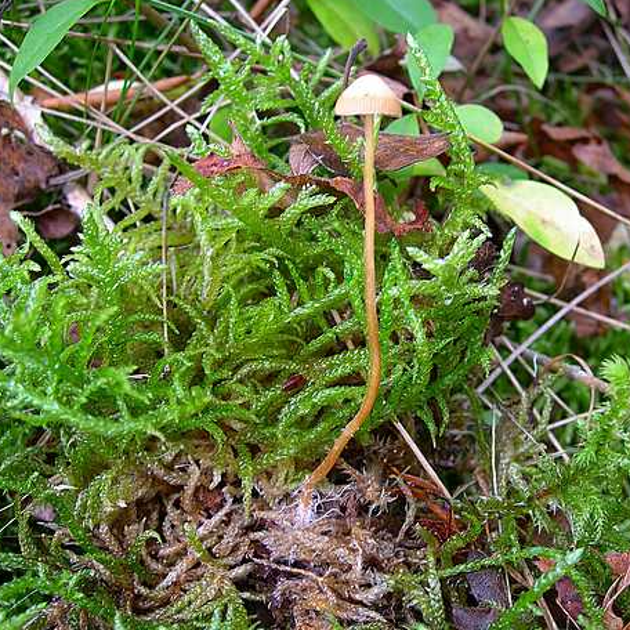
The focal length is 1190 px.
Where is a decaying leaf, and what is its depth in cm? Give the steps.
Location: (301, 181)
Edge pixels: (199, 159), (428, 223)
Size in pixels = √((428 − 199)² + (223 − 159)²) = 238 px
Real size ≈ 4.2 cm
Depth = focal length × real size ÷ size in pixels = 1190 × 4.2 ÷ 238 = 21.0 cm
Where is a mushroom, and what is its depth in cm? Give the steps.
Location: (372, 112)
Edge pixels: (306, 506), (376, 75)
Size in pixels = √((376 − 306)² + (506 − 75)²) = 437 px
Real size ≈ 6.8 cm
Depth = focal length × real size ÷ size in pixels = 1190 × 6.8 ÷ 437 = 18.5 cm
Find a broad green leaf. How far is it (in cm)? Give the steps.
Location: (547, 218)
Edge pixels: (485, 184), (604, 259)
Size in pixels = √((604 − 485)² + (259 − 184)²) = 141 px
Real size ≈ 2.8 cm
Depth = focal length × real size ÷ size in pixels = 1190 × 2.8 ÷ 141 = 23.6 cm
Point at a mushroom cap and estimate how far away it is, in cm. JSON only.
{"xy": [368, 98], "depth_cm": 18.5}
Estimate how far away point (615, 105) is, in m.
0.319
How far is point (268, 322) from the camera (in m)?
0.205
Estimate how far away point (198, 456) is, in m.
0.206
